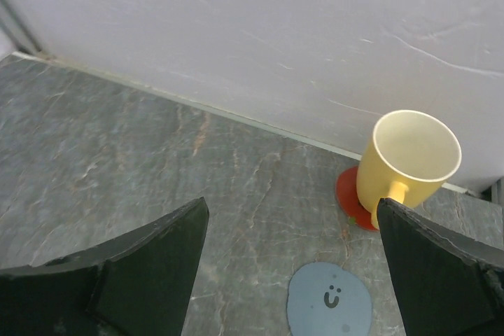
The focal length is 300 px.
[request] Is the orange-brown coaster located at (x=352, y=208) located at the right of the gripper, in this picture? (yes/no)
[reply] Yes.
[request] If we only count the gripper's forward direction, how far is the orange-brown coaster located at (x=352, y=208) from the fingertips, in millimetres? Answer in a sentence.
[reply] To be level with the orange-brown coaster located at (x=352, y=208), the gripper must still advance 101 mm.
